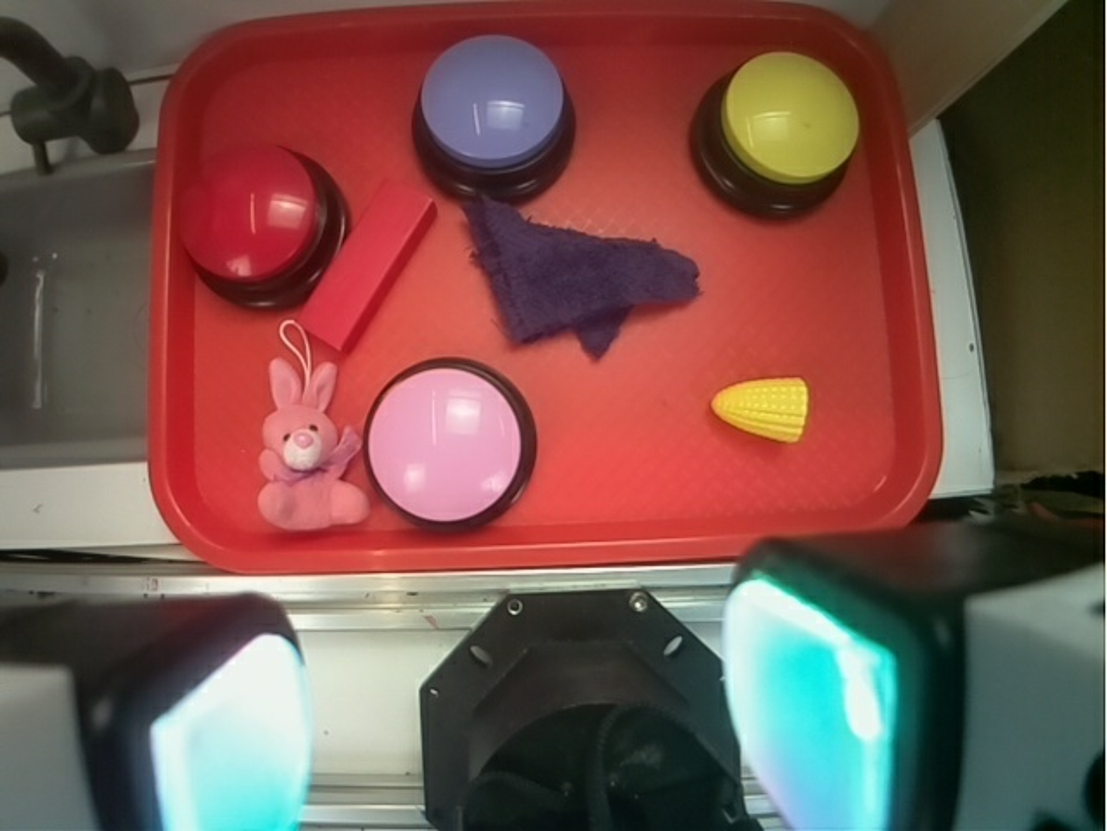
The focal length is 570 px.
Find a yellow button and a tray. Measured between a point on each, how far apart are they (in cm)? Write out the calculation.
Yellow button: pixel (789, 111), depth ~ 26.5 cm
Tray: pixel (820, 298), depth ~ 30.0 cm
Difference across the image ~ 8.9 cm
Depth difference = 30.0 - 26.5 = 3.5 cm
Distance = sqrt(difference across the image**2 + depth difference**2) = sqrt(8.9**2 + 3.5**2) = 9.6 cm
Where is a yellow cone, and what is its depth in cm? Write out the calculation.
Pixel: (767, 407)
Edges: (713, 410), (806, 410)
Span in pixels = 806 - 713 = 93 px
True span ~ 4.3 cm
Distance = focal length * true span / span in pixels = 570 * 4.3 / 93 = 26.4 cm
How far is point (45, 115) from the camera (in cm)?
26.8
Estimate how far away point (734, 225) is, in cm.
30.1
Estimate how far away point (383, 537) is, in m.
0.29
